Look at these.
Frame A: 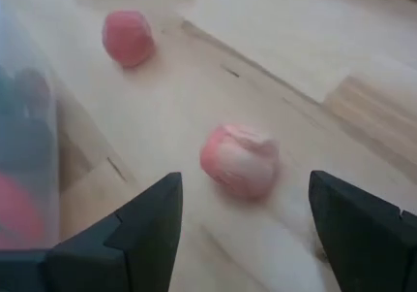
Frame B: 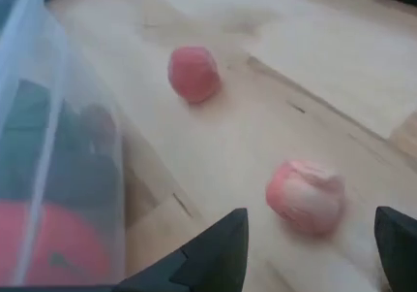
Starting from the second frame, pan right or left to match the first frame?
right
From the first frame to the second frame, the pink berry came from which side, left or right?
left
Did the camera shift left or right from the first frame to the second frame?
left
